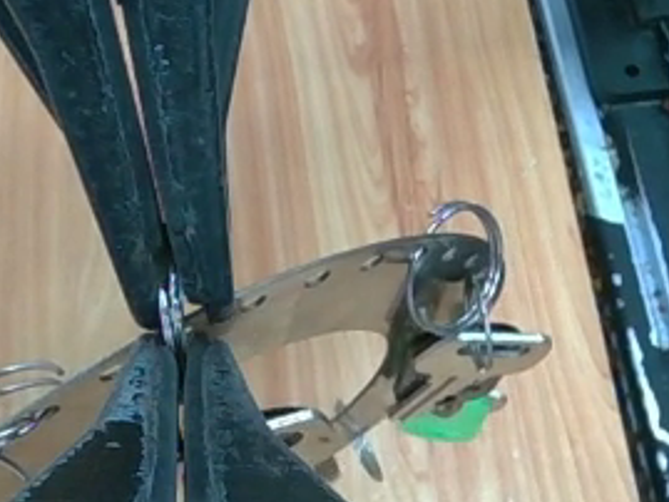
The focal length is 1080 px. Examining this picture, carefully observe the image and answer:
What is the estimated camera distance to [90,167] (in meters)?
0.124

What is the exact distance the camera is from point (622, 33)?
469 millimetres

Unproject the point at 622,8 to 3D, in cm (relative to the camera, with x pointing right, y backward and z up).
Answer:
(12.0, -47.3, 10.3)

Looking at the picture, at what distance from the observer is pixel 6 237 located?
0.440 m

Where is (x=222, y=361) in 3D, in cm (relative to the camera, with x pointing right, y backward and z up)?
(-1.4, -13.1, -1.4)

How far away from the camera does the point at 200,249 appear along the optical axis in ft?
0.432

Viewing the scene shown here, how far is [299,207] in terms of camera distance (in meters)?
0.445

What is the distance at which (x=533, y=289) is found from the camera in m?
0.429

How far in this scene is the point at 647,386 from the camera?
1.357 ft

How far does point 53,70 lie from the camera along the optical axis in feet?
0.390

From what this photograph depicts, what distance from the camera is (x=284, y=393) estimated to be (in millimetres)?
408

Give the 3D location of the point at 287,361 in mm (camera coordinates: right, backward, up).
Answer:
(-20, -413, -42)
